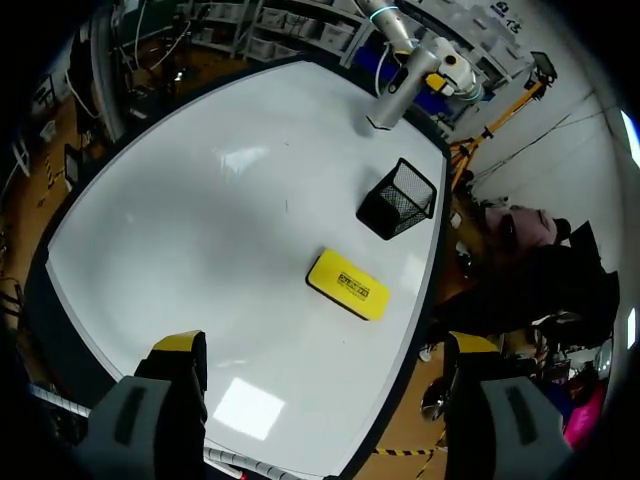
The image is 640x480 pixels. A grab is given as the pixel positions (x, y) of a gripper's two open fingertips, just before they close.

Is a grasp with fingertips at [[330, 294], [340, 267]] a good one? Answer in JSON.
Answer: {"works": false, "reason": "too_narrow"}

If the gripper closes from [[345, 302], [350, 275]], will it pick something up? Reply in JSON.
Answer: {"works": false, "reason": "too_narrow"}

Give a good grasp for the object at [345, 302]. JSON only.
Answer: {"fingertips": [[342, 320], [352, 258]]}

